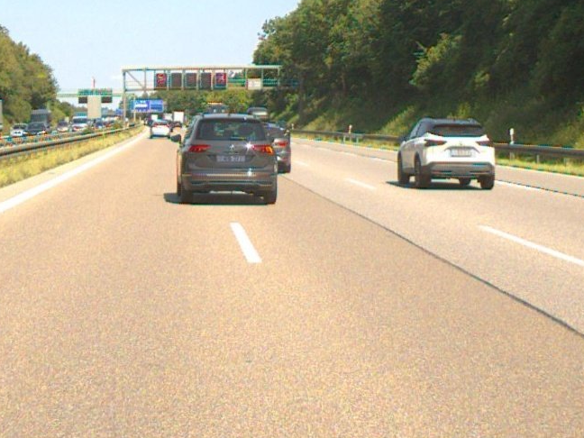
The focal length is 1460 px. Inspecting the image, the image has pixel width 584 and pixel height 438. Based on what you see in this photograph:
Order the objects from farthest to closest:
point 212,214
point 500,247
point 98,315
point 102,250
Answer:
point 212,214 > point 500,247 > point 102,250 > point 98,315

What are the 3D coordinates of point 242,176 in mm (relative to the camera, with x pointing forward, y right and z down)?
(25005, -848, -707)

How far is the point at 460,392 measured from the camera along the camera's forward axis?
8.45 m

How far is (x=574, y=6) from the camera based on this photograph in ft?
229

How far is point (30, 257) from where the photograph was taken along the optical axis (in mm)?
15921

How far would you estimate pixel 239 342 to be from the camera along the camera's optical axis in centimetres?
1009

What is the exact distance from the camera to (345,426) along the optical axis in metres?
7.52

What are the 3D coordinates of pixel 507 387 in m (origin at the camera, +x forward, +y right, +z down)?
(8.67, 1.25, 0.93)

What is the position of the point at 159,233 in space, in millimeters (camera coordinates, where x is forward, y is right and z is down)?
(19404, -1765, 188)

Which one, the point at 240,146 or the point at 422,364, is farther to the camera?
the point at 240,146

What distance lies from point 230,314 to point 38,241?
6956 millimetres

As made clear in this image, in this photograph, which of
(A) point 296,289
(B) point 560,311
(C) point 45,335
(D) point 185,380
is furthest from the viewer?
(A) point 296,289

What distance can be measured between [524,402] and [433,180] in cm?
2550

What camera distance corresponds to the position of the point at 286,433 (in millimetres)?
7238

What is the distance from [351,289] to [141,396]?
5.42m

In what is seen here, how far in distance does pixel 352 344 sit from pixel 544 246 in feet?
28.3

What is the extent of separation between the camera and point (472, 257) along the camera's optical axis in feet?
55.3

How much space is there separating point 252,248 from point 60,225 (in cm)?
415

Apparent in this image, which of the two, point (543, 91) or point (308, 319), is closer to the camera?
point (308, 319)

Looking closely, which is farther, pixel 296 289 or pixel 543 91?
pixel 543 91

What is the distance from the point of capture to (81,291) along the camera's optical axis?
12954 mm

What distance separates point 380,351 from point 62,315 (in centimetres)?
278

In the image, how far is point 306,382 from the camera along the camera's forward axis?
865cm
